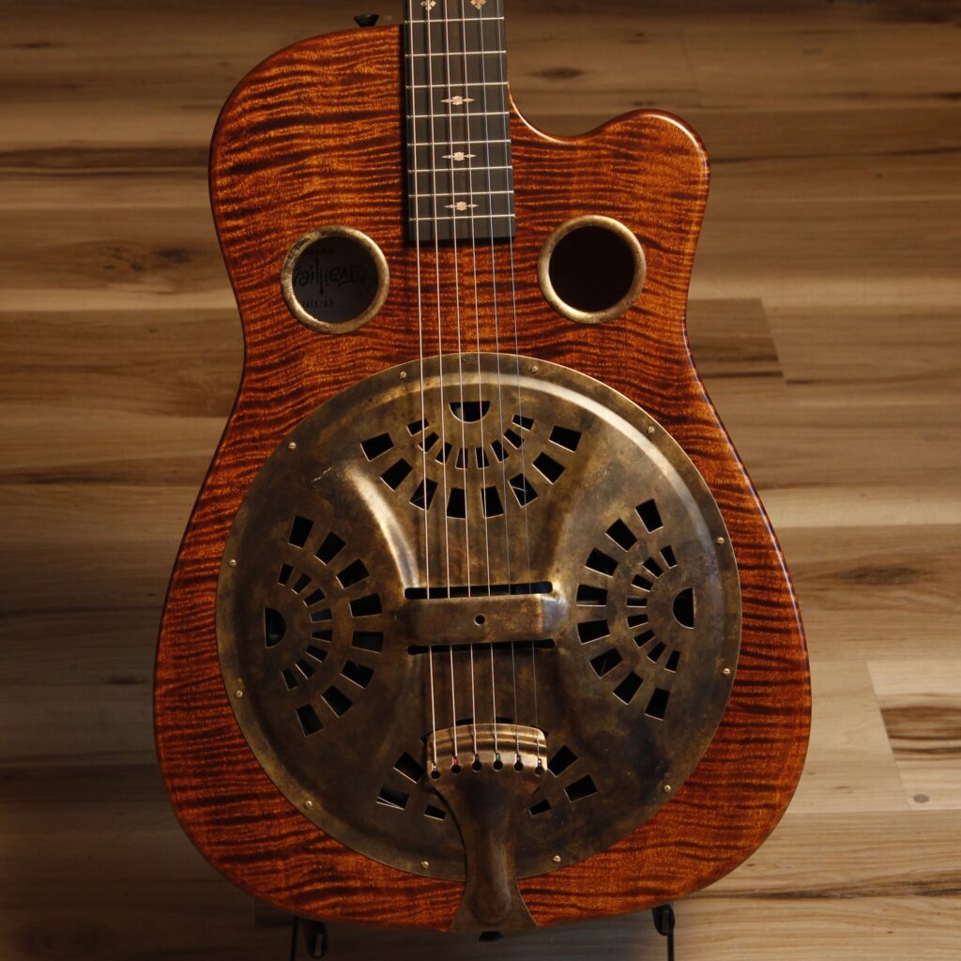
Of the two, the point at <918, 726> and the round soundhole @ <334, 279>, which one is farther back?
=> point at <918, 726>
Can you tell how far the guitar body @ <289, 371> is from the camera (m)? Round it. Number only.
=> 1.04
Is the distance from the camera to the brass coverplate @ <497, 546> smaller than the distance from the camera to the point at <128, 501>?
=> yes
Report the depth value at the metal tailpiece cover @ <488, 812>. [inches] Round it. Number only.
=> 39
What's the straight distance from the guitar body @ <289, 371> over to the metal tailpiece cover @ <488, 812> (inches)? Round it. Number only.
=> 10
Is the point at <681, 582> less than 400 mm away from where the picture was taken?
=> no
